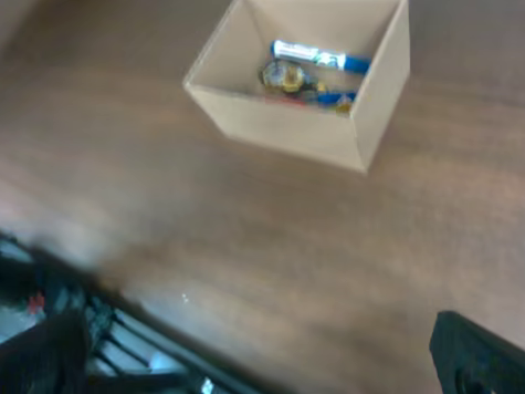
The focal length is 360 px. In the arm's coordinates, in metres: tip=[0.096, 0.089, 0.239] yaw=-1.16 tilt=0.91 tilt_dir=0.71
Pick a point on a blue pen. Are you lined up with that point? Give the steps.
Blue pen: pixel (298, 52)
Where the gripper would land if it went straight down: (368, 348)
Gap right in the picture ~ -0.043 m
Gap up in the picture ~ 0.333 m
Picture right, in the arm's axes = (cos(yaw), sin(yaw)) = (cos(-1.16), sin(-1.16)) = (0.399, -0.917)
Picture up, in the arm's axes = (-sin(yaw), cos(yaw)) = (0.917, 0.399)
Move = gap right * picture right + gap up * picture up = -0.043 * (0.399, -0.917) + 0.333 * (0.917, 0.399) = (0.288, 0.172) m
Goal = tip + move = (0.096, 0.089) + (0.288, 0.172) = (0.384, 0.261) m
Distance to move = sqrt(0.288**2 + 0.172**2) = 0.335 m
Lined up (within 0.02 m)? 0.335 >= 0.02, so no
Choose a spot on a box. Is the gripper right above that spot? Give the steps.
Box: pixel (355, 24)
Where the gripper would land if it went straight down: (368, 348)
Gap right in the picture ~ 0.028 m (measured parallel to the ground, though from here the point appears left of the landing spot)
Gap up in the picture ~ 0.313 m
Picture right, in the arm's axes = (cos(yaw), sin(yaw)) = (cos(-1.16), sin(-1.16)) = (0.399, -0.917)
Picture up, in the arm's axes = (-sin(yaw), cos(yaw)) = (0.917, 0.399)
Move = gap right * picture right + gap up * picture up = 0.028 * (0.399, -0.917) + 0.313 * (0.917, 0.399) = (0.298, 0.099) m
Goal = tip + move = (0.096, 0.089) + (0.298, 0.099) = (0.394, 0.188) m
Distance to move = sqrt(0.298**2 + 0.099**2) = 0.314 m
Lined up (within 0.02 m)? 0.314 >= 0.02, so no
